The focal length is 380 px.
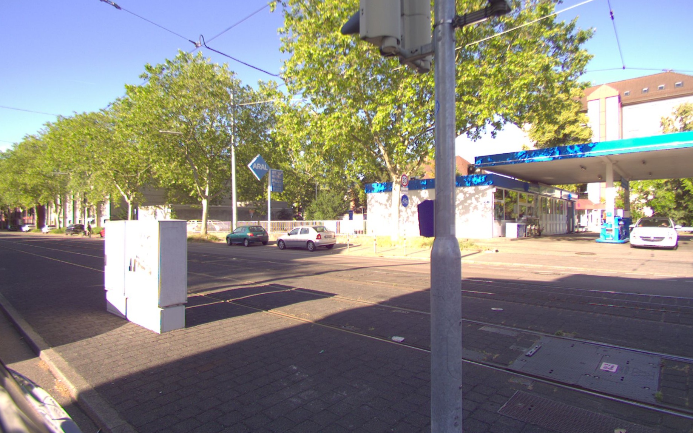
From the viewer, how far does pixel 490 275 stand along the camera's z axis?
9958mm

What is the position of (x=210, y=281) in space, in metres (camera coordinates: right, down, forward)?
(-3.28, 1.52, 9.03)

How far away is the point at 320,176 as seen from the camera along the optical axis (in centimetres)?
5831

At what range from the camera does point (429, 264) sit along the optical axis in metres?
13.9

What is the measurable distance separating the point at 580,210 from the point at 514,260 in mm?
43217

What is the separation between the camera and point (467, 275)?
382 inches

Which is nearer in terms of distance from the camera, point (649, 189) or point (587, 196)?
point (649, 189)

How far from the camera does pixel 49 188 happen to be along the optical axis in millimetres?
57784

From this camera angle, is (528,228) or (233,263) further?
(528,228)

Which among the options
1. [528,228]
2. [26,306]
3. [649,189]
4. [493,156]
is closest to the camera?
[26,306]

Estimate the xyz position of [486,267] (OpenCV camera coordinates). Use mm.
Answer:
(4774, 1697, 12907)

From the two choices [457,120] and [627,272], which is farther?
[627,272]

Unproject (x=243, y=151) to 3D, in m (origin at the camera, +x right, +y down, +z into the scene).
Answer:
(-8.62, -5.28, 31.57)

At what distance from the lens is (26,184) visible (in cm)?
5653

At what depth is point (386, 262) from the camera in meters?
14.5

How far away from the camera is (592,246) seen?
18755 mm

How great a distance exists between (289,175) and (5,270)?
47.2 meters

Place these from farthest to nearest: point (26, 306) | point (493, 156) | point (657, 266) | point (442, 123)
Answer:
point (493, 156), point (657, 266), point (26, 306), point (442, 123)

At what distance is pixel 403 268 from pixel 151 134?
80.5 feet

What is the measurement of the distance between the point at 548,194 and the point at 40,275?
34.1 meters

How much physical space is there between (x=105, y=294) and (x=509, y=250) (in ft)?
53.7

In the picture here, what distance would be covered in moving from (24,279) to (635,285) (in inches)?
588

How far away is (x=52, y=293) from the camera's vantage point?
7.61 m
